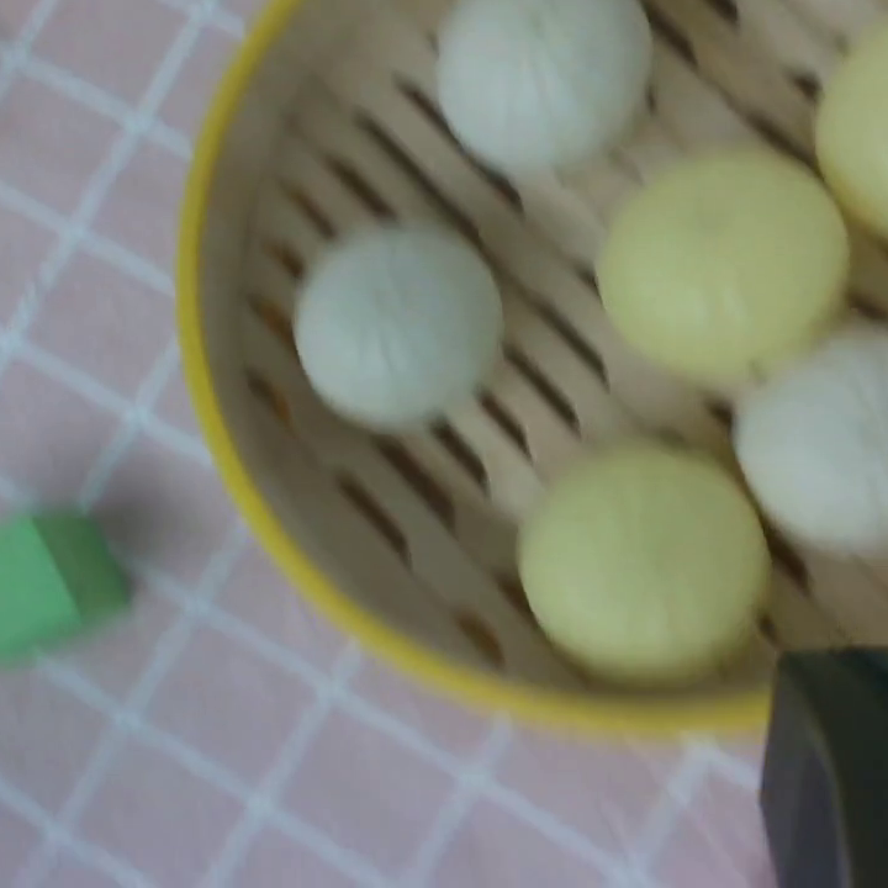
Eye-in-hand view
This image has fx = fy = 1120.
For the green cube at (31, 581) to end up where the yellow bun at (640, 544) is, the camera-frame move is 0.15 m right, 0.01 m up and 0.06 m back.
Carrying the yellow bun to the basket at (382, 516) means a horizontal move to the left in the frame.
